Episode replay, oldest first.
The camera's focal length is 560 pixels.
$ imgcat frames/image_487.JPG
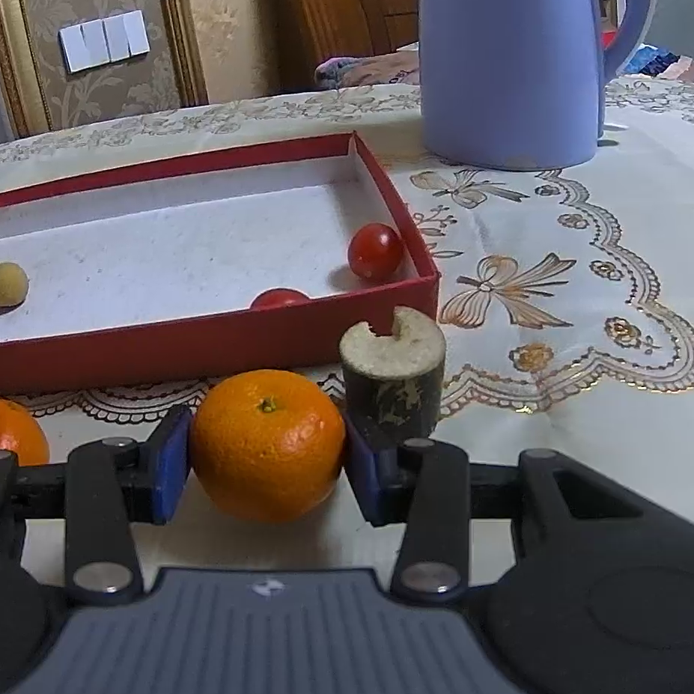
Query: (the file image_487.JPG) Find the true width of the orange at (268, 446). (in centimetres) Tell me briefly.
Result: Roughly 3.5 cm.
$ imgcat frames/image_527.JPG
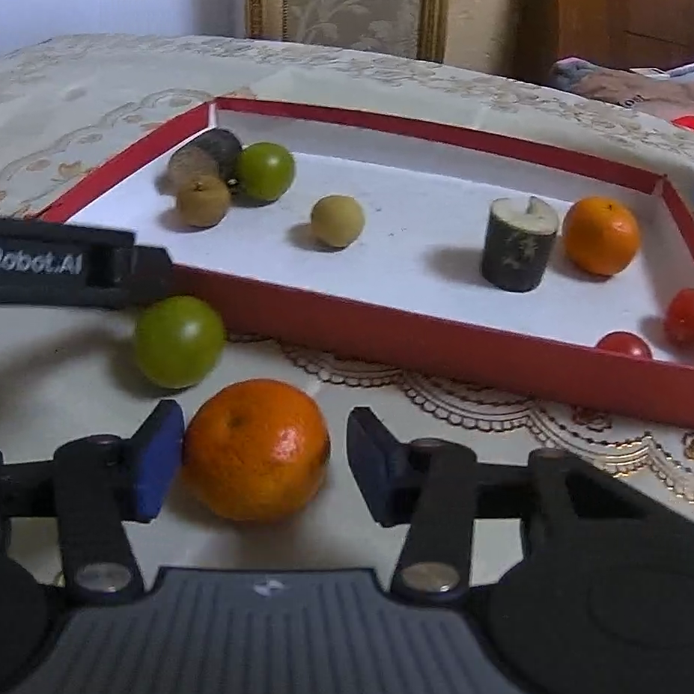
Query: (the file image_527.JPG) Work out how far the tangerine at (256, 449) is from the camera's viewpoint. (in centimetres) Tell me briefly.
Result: 11.9 cm from the camera.
